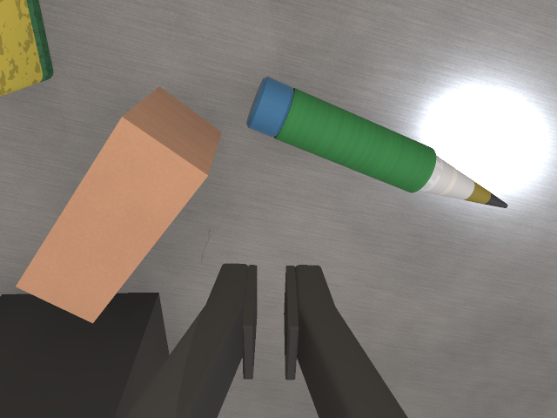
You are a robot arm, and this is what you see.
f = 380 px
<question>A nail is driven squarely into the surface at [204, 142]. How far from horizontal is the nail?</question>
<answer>0°</answer>
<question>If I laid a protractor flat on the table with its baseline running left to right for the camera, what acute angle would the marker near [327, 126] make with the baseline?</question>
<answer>23°</answer>
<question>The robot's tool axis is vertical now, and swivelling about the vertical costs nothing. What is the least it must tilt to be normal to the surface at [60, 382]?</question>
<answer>90°</answer>
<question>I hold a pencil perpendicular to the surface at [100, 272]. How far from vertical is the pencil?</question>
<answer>0°</answer>
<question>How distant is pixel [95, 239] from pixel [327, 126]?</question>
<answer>7.9 cm</answer>
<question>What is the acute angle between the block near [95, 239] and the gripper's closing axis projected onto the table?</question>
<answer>52°</answer>
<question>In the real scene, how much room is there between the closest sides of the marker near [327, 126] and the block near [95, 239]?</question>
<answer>1.1 cm</answer>
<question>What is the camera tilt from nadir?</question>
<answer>28°</answer>
